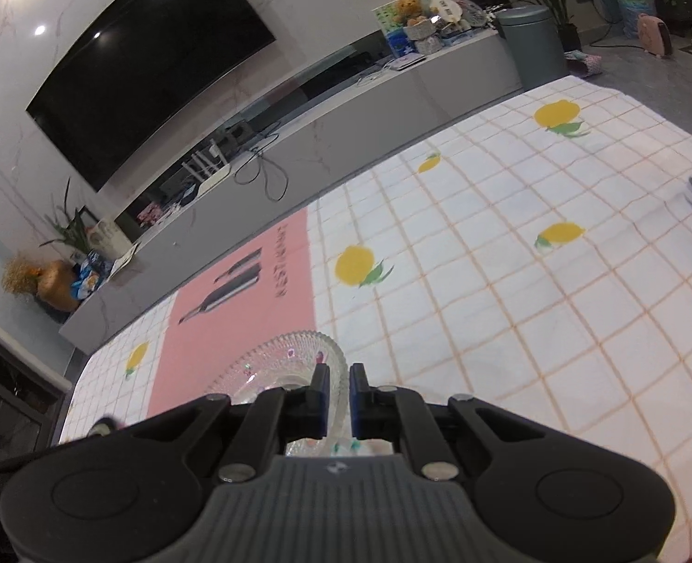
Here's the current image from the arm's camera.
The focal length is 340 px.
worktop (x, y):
(530, 312)
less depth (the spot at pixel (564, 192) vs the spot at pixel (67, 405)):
The spot at pixel (564, 192)
